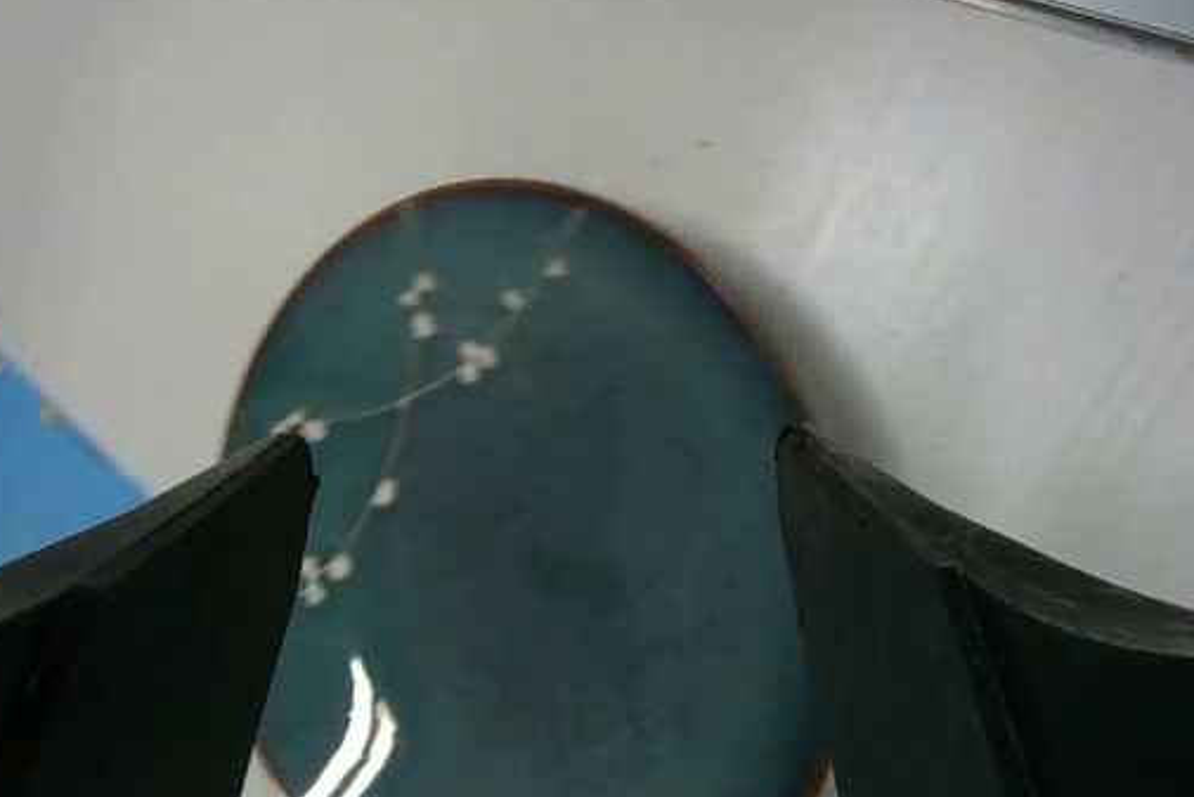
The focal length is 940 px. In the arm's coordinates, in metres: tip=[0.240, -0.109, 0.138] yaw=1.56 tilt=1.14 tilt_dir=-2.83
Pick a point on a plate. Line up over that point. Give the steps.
Plate: at (540, 689)
Going straight down, the gripper lands at: (800, 461)
Offset right in the picture ≈ -0.079 m
Offset up in the picture ≈ -0.063 m
Picture right, in the arm's axes = (cos(yaw), sin(yaw)) = (cos(1.56), sin(1.56)) = (0.011, 1.000)
Picture up, in the arm's axes = (-sin(yaw), cos(yaw)) = (-1.000, 0.011)
Move = offset right × picture right + offset up × picture up = -0.079 × (0.011, 1.000) + (-0.063) × (-1.000, 0.011) = (0.062, -0.080) m
Target = tip + move = (0.240, -0.109) + (0.062, -0.080) = (0.302, -0.189) m
Length of the move = √(0.062² + (-0.080)²) = 0.101 m
Lined up to begin with (within 0.02 m)? 0.101 ≥ 0.02, so no
